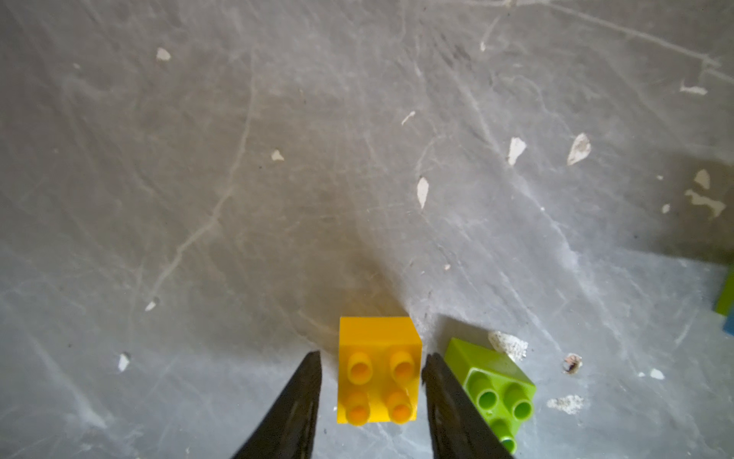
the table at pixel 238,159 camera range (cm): 10
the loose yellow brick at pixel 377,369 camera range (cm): 9
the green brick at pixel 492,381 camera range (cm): 10
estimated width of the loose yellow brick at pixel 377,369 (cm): 3
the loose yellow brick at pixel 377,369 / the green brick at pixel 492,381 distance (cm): 5
